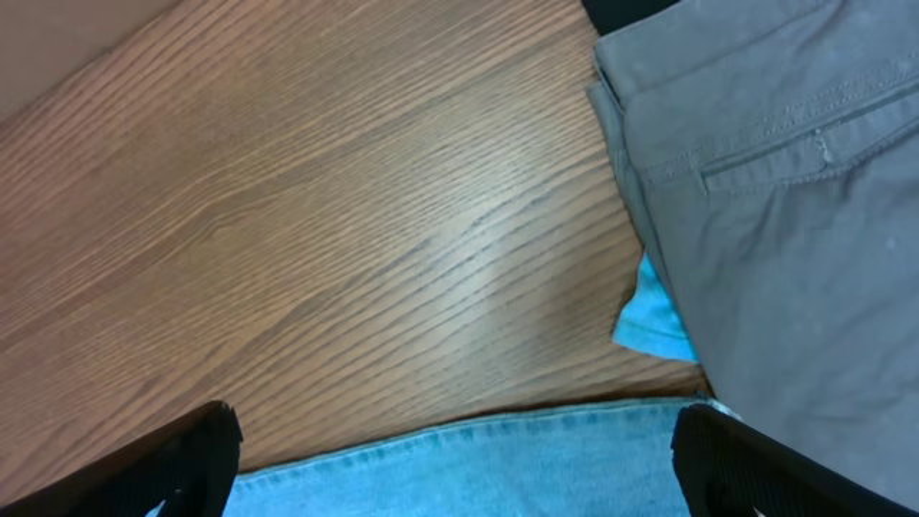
[request] Where does the welt pocket at pixel (777, 187) sit laterally compared with the fingertips? A rough figure will do.
[reply] 187 mm to the right
[request] How far ahead of your fingertips is the welt pocket at pixel (777, 187), counting only the way the gripper faces? A rough figure will do.
[reply] 192 mm
